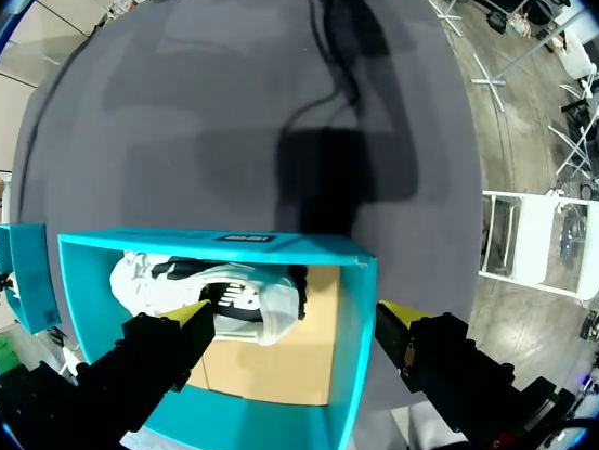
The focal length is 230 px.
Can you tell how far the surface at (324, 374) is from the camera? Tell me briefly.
Looks like 11.8 in.
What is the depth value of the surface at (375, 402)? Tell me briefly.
11.8 in, roughly.
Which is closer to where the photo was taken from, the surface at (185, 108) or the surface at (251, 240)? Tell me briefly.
The surface at (251, 240) is closer to the camera.
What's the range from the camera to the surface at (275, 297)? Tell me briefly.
Its depth is about 7.8 in.
